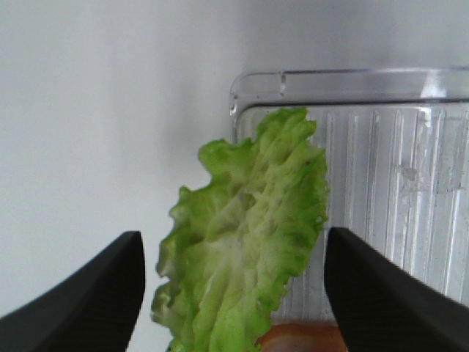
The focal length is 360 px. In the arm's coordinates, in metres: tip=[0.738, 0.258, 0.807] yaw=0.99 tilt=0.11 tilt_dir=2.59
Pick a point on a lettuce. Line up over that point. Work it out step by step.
Lettuce: pixel (243, 236)
Going straight down, the gripper lands at: (232, 237)
Offset right in the image ≈ 0.005 m
Offset up in the image ≈ -0.004 m
Image right, in the arm's axes = (cos(yaw), sin(yaw)) = (cos(0.99), sin(0.99)) = (0.549, 0.836)
Image up, in the arm's axes = (-sin(yaw), cos(yaw)) = (-0.836, 0.549)
Move = offset right × image right + offset up × image up = 0.005 × (0.549, 0.836) + (-0.004) × (-0.836, 0.549) = (0.006, 0.002) m
New position = tip + move = (0.738, 0.258) + (0.006, 0.002) = (0.744, 0.260) m
Length of the move = √(0.006² + 0.002²) = 0.006 m
Lined up to begin with (within 0.02 m)? 0.006 < 0.02, so yes
